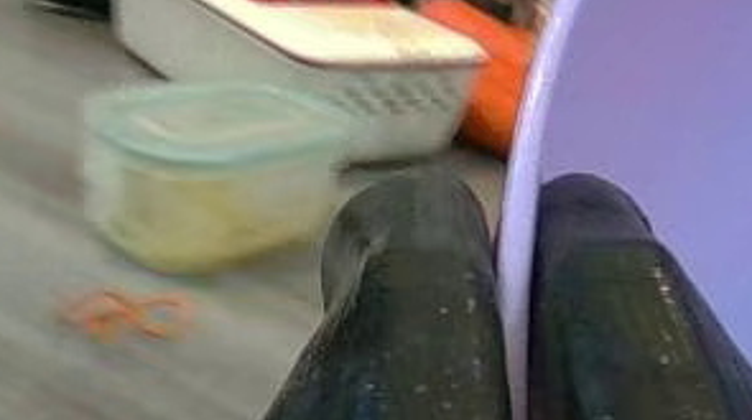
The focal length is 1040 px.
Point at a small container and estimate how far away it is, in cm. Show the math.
Pixel: (202, 176)
Endpoints: (85, 176), (335, 176)
Apparent size = 335 - 85 = 250 px
Actual size ~ 8.1 cm
Depth = focal length * actual size / apparent size = 1040 * 8.1 / 250 = 33.7 cm
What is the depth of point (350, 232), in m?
0.080
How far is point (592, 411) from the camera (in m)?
0.063
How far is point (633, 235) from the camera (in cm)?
7.9
